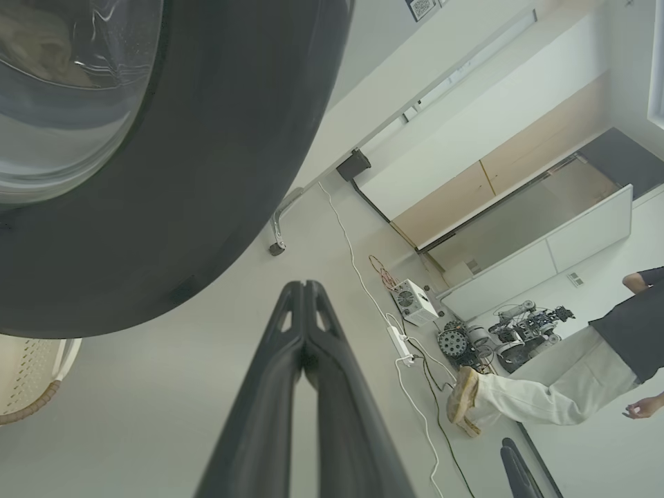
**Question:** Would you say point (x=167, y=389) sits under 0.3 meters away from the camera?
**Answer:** no

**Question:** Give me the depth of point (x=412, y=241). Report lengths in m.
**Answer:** 5.42

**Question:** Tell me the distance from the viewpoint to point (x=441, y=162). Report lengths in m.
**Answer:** 4.30

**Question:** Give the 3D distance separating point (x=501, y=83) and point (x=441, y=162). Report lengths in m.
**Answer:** 1.04

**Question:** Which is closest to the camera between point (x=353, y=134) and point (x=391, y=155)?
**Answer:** point (x=353, y=134)

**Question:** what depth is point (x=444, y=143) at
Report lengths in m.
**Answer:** 4.06

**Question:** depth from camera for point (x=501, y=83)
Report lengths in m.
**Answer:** 3.65

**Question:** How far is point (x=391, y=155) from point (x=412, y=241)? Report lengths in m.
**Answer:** 1.76

